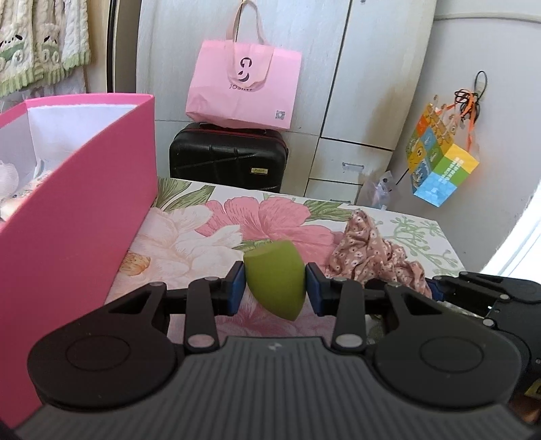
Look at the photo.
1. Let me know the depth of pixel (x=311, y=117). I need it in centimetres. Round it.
88 cm
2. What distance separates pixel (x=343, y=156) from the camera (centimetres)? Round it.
99 cm
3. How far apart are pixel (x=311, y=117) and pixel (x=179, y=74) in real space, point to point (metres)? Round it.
0.50 m
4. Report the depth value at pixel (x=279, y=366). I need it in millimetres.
52 mm
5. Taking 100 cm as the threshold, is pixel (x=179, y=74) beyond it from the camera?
Nope
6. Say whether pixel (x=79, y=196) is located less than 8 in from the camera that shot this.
Yep
